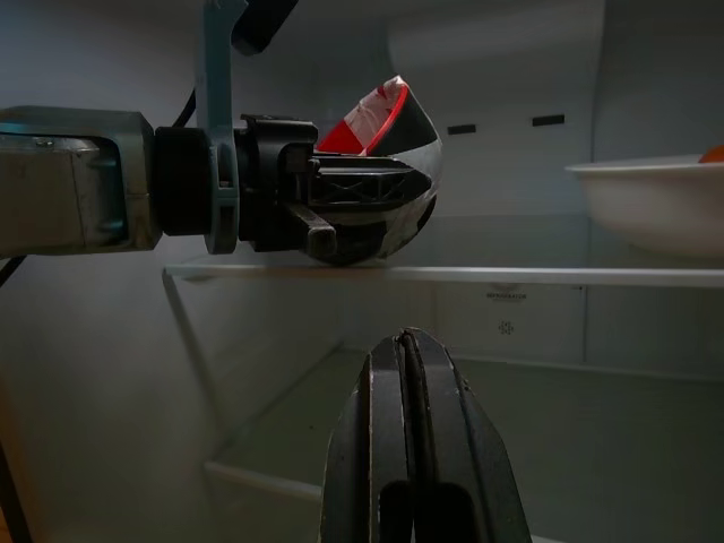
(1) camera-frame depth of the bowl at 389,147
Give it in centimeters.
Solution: 25.3 cm
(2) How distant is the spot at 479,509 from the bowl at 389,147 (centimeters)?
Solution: 21.3 cm
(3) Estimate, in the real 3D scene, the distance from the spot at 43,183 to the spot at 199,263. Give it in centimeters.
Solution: 22.5 cm
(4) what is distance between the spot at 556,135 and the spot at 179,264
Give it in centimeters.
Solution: 41.9 cm
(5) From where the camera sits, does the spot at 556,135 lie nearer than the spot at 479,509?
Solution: No
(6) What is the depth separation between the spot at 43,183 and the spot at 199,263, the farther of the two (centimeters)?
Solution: 22.2 cm
